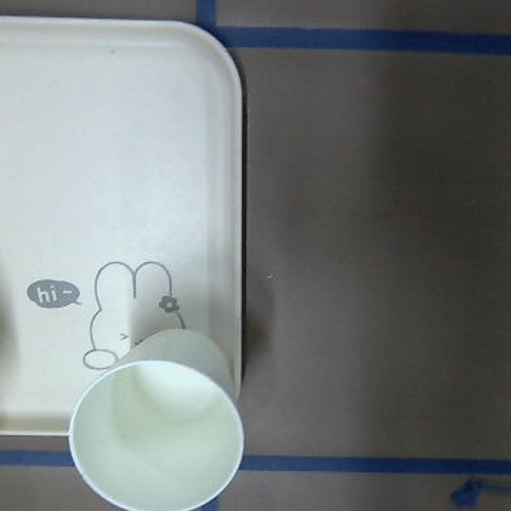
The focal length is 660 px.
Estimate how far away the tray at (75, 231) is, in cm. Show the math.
True span: about 22.5 cm
Opposite edges: (30, 19), (30, 434)
Span in the image = 434 - 19 = 415 px
Depth = focal length * true span / span in the image = 660 * 22.5 / 415 = 35.8 cm
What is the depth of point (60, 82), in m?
0.337
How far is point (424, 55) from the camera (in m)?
0.339
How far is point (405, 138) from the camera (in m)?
0.349
